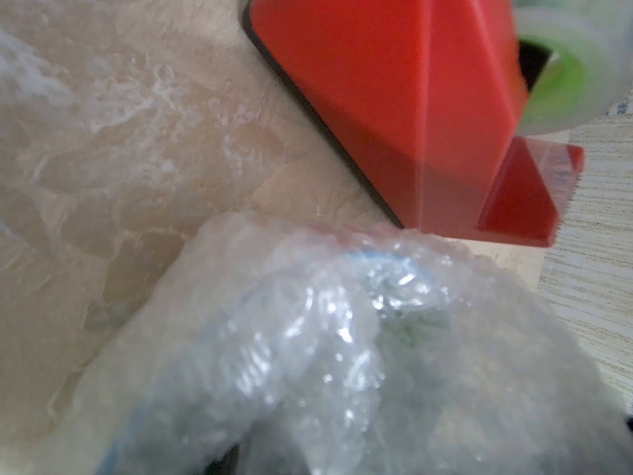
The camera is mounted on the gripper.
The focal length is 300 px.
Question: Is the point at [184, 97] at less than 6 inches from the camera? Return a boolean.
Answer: True

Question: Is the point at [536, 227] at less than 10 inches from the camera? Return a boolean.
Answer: True

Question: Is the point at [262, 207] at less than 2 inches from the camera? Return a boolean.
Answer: False

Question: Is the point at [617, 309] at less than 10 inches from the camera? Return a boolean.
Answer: False

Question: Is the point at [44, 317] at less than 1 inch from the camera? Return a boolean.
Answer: False

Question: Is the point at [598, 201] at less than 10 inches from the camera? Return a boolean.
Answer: False

